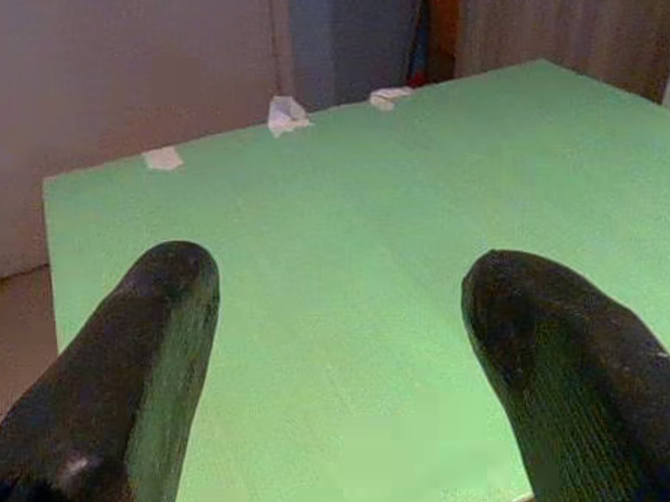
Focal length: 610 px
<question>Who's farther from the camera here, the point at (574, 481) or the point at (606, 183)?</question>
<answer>the point at (606, 183)</answer>
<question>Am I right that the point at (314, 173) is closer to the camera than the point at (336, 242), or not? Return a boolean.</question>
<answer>false</answer>
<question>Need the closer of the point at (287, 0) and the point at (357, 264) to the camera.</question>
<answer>the point at (357, 264)</answer>
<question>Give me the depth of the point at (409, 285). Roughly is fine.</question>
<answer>44 centimetres</answer>
